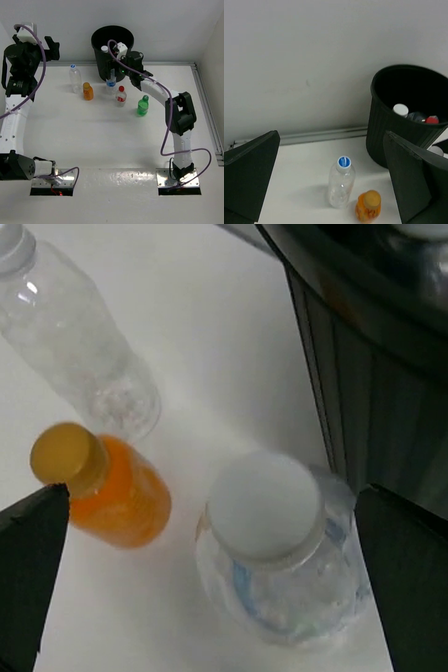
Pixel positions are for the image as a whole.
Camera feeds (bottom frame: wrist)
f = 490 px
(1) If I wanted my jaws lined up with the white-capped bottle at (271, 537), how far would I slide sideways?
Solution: Right by 1.6 cm.
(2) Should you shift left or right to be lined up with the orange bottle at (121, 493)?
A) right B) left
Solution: B
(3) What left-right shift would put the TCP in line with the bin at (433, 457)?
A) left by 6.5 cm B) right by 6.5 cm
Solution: B
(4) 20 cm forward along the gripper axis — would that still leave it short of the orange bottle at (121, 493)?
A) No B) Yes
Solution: A
